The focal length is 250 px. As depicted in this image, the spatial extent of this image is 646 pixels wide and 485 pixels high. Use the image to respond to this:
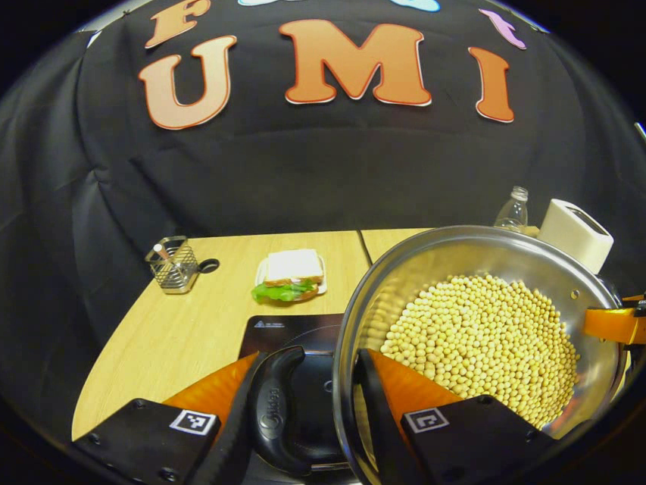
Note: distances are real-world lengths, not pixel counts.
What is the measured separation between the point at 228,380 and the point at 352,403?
62 mm

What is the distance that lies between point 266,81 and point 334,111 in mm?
182

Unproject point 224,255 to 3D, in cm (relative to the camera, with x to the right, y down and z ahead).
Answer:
(-24.4, 3.5, 55.9)

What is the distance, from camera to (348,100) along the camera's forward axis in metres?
0.459

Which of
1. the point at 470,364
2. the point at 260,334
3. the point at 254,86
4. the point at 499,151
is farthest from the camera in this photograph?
the point at 499,151

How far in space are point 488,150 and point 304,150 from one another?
20.06 inches

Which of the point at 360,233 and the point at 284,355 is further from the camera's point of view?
the point at 360,233

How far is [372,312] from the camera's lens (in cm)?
15.4

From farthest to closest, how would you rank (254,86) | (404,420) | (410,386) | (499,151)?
1. (499,151)
2. (254,86)
3. (410,386)
4. (404,420)

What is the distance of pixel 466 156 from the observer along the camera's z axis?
521 mm

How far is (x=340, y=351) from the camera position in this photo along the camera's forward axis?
0.355 feet

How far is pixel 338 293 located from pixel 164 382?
1.135 feet

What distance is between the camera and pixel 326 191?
597 mm

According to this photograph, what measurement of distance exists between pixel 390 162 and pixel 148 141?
66.5cm

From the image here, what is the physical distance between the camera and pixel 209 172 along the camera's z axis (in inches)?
22.17

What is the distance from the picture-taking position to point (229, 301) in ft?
1.351

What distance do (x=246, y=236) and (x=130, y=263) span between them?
0.409 meters

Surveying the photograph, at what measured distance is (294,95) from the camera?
0.451m

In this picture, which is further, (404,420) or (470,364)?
(470,364)

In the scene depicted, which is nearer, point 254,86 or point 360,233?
point 254,86

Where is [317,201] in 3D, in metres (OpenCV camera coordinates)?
(-0.013, -0.120, 0.616)

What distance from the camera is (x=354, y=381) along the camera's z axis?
0.112m

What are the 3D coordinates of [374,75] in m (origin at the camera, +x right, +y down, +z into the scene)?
(0.127, -0.434, 0.415)
